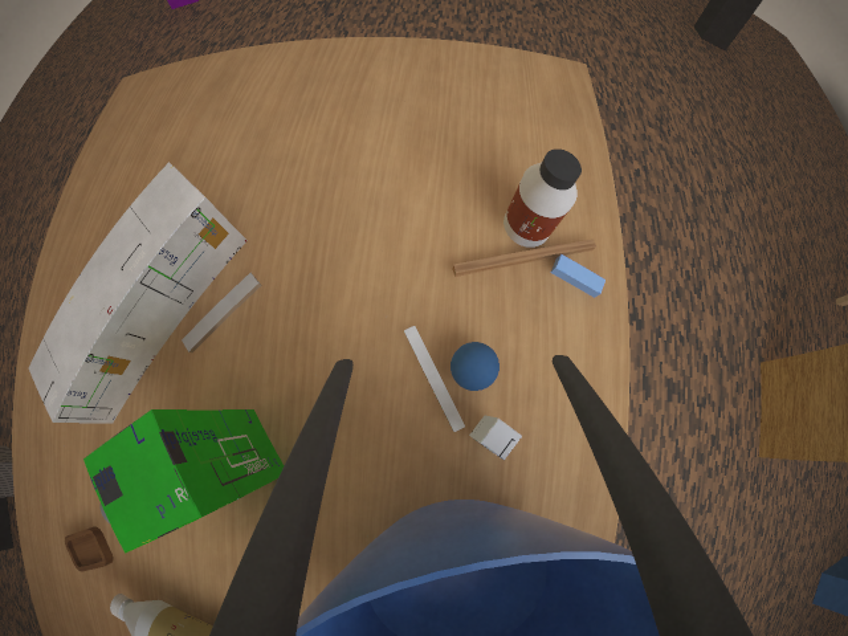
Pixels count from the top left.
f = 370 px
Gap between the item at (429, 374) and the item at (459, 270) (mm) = 58
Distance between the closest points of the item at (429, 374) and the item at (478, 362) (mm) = 12
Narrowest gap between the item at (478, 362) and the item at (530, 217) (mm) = 107
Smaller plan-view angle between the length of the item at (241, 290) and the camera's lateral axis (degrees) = 43
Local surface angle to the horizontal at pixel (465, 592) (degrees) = 0
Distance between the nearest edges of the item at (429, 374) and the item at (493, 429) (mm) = 8
